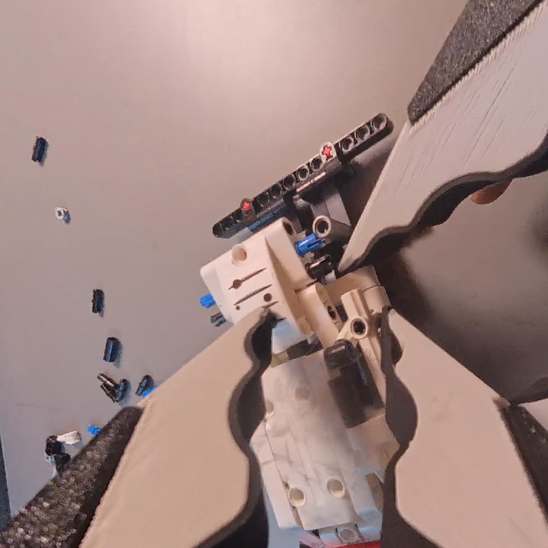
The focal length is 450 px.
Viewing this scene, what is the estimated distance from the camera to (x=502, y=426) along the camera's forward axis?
80 mm

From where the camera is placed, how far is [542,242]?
175mm

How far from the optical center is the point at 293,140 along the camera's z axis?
0.782 feet

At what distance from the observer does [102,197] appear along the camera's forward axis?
1.034 ft

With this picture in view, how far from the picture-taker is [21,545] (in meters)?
0.066

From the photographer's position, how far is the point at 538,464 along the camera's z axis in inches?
2.75

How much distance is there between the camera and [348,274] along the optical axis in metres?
0.161

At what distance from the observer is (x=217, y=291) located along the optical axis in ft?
0.565

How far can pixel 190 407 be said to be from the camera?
3.70 inches
